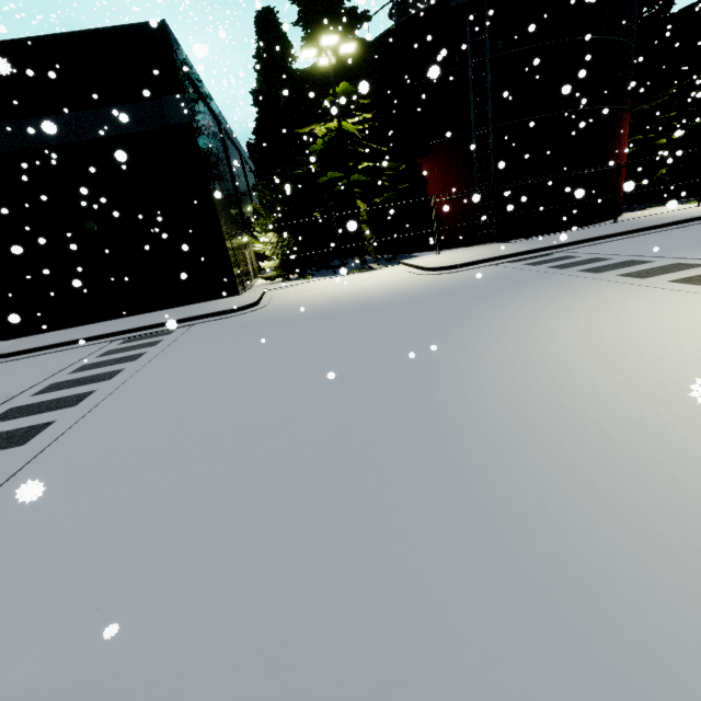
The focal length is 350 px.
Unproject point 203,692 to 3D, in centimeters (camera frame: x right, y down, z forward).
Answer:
(-86, 199, 204)

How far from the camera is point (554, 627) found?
2.05m

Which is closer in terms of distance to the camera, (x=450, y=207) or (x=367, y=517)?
(x=367, y=517)

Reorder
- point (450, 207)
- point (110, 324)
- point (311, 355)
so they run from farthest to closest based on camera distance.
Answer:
point (450, 207) → point (110, 324) → point (311, 355)

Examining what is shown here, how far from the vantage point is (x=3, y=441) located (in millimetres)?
6043

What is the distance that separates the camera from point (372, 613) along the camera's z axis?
2.29 meters

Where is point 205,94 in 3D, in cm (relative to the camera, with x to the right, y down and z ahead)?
(-786, -1385, 1898)

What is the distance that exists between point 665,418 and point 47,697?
547cm

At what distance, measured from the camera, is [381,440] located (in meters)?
4.07

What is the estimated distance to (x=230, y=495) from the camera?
3.65 meters

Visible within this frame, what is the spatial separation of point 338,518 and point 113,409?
553cm

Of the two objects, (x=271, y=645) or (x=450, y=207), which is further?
(x=450, y=207)

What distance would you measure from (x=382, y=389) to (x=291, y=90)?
24.2 meters

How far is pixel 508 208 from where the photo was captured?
10164mm

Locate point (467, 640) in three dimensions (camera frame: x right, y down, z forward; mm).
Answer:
(684, 1698, 2055)

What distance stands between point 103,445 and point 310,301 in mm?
9276

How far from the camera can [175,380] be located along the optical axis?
24.5 ft

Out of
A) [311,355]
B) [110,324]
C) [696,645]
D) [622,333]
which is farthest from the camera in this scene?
[110,324]

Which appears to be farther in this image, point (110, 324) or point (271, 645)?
point (110, 324)

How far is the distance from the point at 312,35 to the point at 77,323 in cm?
1822

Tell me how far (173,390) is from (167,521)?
3984 millimetres

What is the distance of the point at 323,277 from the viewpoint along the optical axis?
19344 mm

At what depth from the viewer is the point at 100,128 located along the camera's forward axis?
14.6 meters
